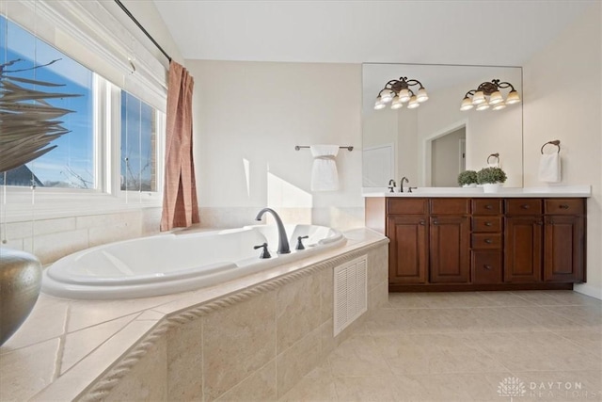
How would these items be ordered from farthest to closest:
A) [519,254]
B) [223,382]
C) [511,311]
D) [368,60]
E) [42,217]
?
[368,60]
[519,254]
[511,311]
[42,217]
[223,382]

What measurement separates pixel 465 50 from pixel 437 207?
172cm

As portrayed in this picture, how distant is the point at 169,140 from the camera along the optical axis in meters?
2.20

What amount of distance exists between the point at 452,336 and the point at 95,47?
2.65m

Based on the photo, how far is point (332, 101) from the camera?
2818mm

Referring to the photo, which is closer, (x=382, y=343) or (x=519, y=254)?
(x=382, y=343)

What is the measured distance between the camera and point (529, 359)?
1398mm

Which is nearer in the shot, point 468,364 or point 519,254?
point 468,364

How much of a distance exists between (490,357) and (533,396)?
10.1 inches

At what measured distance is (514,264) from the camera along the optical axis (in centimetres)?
233

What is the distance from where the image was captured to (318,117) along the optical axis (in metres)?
2.81

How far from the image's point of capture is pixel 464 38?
2.59 meters

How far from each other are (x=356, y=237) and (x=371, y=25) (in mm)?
1906

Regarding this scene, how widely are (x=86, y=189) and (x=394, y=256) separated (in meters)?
2.23

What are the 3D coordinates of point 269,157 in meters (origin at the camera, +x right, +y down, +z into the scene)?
(-0.33, -0.45, 2.79)

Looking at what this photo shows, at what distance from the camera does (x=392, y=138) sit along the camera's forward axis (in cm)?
286

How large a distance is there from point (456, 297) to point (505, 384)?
1.12 meters

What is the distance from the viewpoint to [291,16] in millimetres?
2320

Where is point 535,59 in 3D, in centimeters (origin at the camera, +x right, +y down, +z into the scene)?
(243, -146, 276)

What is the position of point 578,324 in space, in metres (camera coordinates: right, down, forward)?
(1.85, 0.82, 1.77)

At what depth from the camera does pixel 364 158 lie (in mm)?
2848

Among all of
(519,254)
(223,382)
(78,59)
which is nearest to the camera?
(223,382)
